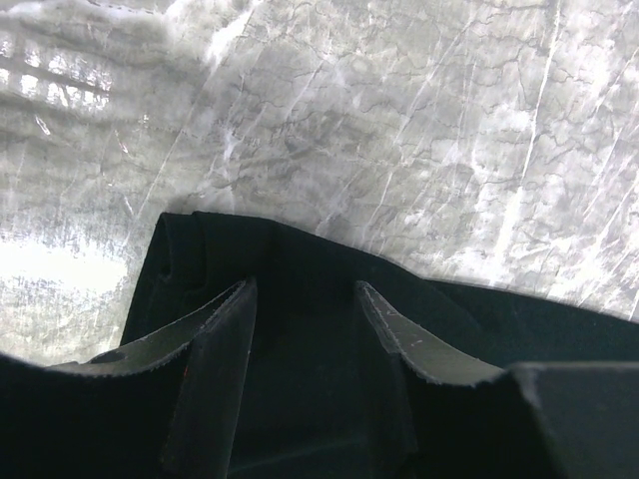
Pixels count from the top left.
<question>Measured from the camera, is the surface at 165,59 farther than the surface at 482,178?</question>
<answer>No</answer>
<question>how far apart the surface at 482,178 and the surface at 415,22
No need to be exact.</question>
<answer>70 mm</answer>
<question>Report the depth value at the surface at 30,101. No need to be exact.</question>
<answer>116 mm</answer>
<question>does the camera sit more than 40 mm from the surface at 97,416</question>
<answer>Yes</answer>
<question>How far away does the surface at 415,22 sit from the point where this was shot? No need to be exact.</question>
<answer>144 mm</answer>
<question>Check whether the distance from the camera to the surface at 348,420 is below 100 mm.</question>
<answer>No</answer>
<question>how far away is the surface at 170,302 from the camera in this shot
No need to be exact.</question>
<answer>140 mm</answer>
